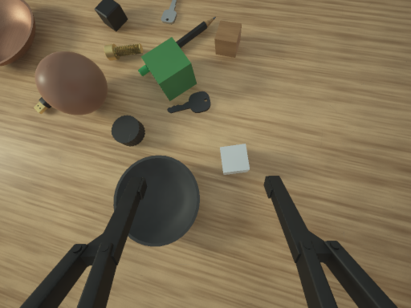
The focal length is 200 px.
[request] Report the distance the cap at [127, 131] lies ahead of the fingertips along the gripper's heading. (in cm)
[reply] Looks like 8.2cm.
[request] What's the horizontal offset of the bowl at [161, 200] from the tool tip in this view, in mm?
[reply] I'd say 48mm left.
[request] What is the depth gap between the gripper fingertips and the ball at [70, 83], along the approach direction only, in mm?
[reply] 84mm forward.
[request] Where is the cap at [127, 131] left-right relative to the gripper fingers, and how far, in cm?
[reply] That's 8.8cm left.
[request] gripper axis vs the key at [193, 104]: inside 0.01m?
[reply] no
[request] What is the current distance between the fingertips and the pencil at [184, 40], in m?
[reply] The fingertips are 0.191m from the pencil at [184, 40].
